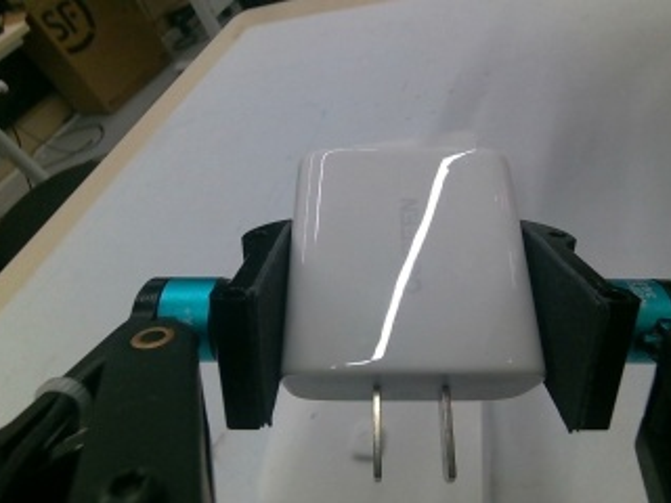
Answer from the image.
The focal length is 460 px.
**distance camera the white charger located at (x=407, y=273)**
9.3 centimetres.

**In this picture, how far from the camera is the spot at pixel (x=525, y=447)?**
18.1 centimetres.

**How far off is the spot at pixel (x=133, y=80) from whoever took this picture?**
247.4 centimetres.

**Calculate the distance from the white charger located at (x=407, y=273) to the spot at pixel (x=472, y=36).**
38.5 centimetres.

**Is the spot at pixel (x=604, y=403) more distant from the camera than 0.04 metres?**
Yes.

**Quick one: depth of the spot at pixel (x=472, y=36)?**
40.3 centimetres.

